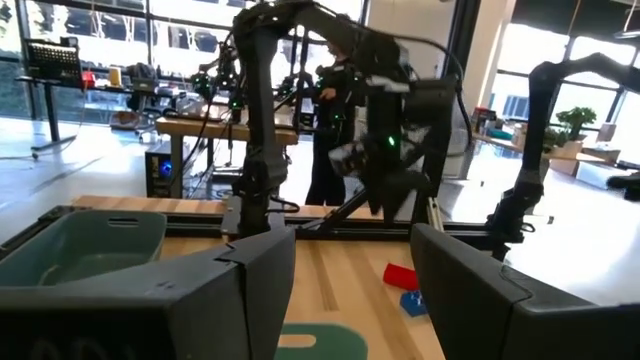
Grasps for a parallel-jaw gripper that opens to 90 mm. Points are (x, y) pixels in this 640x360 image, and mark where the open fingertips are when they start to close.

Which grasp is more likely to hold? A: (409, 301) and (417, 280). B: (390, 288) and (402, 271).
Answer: B

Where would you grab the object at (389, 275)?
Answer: [[373, 272], [420, 286]]

